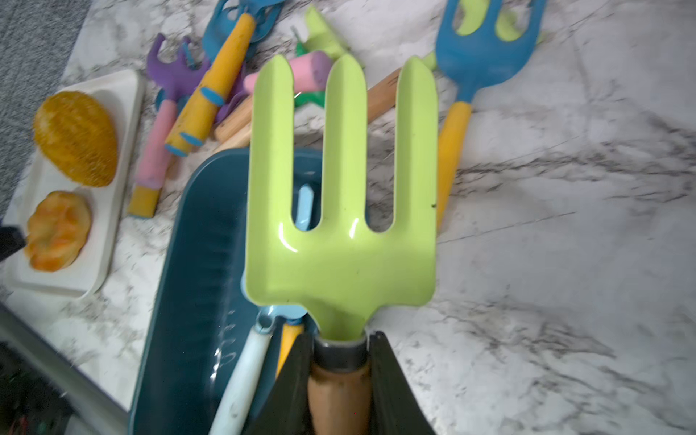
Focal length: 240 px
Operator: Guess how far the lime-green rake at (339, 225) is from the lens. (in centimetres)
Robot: Maybe 9.6cm.
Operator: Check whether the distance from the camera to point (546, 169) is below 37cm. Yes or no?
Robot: yes
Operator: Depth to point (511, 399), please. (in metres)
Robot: Roughly 0.168m from the viewpoint.
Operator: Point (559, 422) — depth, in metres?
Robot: Approximately 0.159m.
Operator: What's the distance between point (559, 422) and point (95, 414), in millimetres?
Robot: About 448mm apart.
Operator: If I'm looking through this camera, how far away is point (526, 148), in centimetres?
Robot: It's about 19.4cm away.
